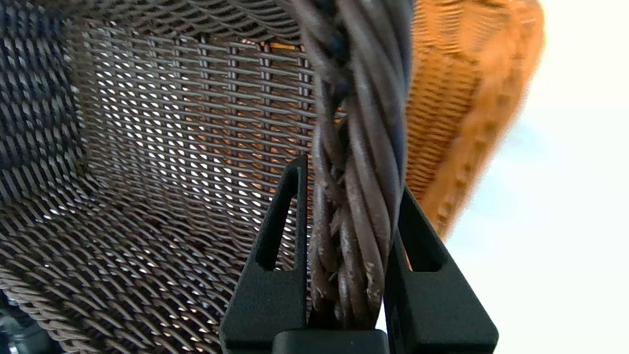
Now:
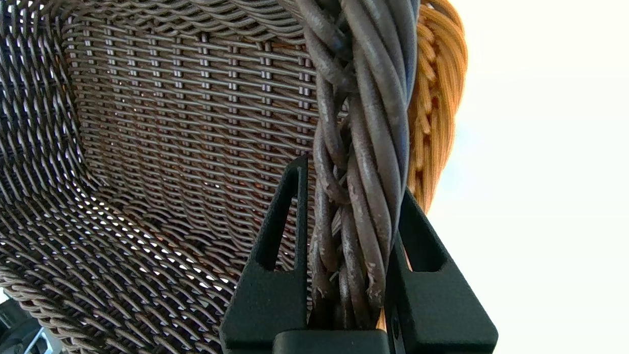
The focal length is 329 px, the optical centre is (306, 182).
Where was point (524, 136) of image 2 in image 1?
[568, 143]
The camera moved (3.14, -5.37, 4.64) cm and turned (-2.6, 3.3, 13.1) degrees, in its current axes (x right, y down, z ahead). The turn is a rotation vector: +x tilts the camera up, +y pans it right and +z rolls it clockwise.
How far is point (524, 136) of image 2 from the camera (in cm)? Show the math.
Same point in image 1: (568, 143)
Lens distortion: small
With the camera's turn undone = (568, 143) rotated by (2.6, -3.3, -13.1) degrees = (524, 75)
Shift in y = 75 - 136 = -61 px
Pixels from centre = 75 - 182 = -107 px
Depth = (focal length * move down - pixels from centre * move ahead) / shift = (329 * (-5.37) - (-107) * 4.64) / (-61) = (-1766.73 - (-496.48)) / (-61) = -1270.25 / (-61) = 20.8 cm
